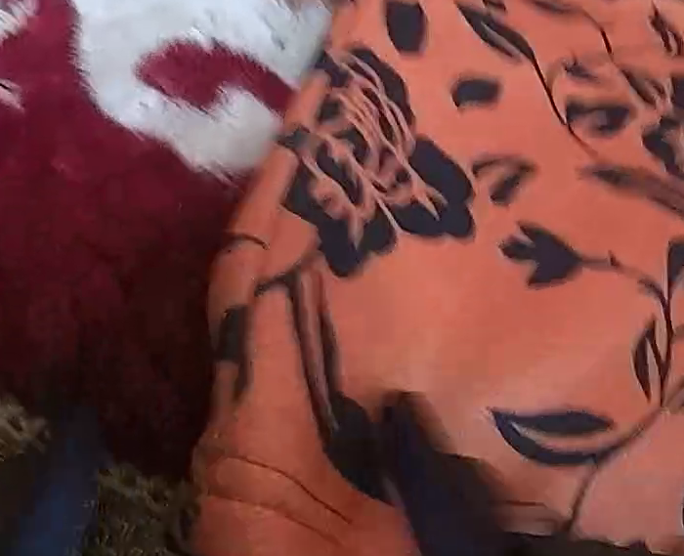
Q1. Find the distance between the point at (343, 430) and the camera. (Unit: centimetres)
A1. approximately 11.3 cm

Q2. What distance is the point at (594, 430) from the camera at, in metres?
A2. approximately 0.126 m

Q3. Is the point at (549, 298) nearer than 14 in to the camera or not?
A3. yep

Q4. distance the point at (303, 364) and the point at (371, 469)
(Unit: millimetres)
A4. approximately 24 mm

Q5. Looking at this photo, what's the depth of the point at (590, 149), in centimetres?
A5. approximately 16.6 cm

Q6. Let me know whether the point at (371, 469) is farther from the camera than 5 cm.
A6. yep

